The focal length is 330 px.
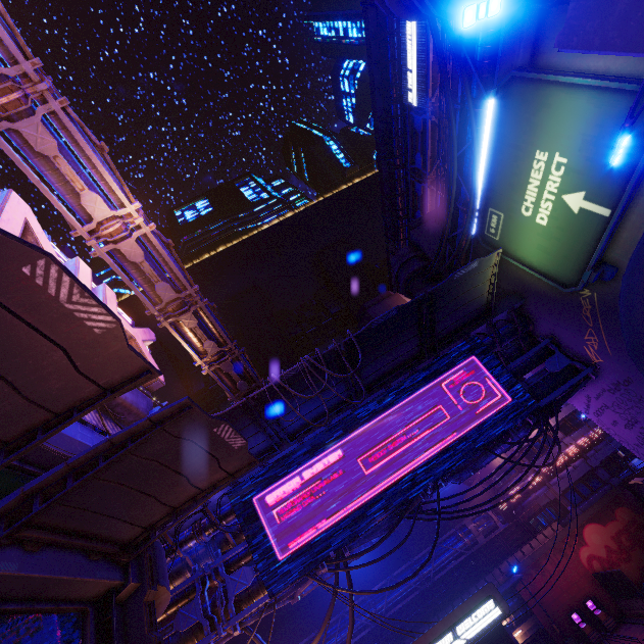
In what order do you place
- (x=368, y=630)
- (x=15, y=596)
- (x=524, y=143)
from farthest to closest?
(x=368, y=630) → (x=524, y=143) → (x=15, y=596)

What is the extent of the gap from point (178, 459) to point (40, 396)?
3.55m

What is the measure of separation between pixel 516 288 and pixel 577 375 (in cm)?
517

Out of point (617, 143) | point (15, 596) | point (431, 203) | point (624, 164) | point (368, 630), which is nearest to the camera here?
point (15, 596)

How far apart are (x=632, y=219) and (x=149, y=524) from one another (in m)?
18.2

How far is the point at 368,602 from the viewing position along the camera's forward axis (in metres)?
28.9

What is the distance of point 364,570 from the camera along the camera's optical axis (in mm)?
48493

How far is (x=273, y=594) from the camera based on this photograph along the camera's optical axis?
1281 centimetres

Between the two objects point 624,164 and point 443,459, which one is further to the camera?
point 443,459

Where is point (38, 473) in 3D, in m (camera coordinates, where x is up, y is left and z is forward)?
(-3.91, 7.34, 8.40)

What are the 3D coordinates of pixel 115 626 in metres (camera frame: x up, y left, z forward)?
(-7.17, 4.86, 7.66)

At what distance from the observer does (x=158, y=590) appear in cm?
966

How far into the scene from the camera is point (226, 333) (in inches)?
837

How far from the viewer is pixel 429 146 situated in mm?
38320

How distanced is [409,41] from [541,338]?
33198mm

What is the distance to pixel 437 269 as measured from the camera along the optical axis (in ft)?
75.8

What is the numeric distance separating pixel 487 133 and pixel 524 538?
37.7 m

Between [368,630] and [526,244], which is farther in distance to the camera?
[368,630]

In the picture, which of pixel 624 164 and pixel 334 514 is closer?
pixel 624 164

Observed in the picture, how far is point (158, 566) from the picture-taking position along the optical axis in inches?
392

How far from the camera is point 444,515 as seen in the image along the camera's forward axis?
3969 cm

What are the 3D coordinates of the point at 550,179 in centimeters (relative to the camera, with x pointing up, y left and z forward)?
(548, -877, 1259)

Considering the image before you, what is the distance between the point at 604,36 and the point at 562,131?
21.5 feet
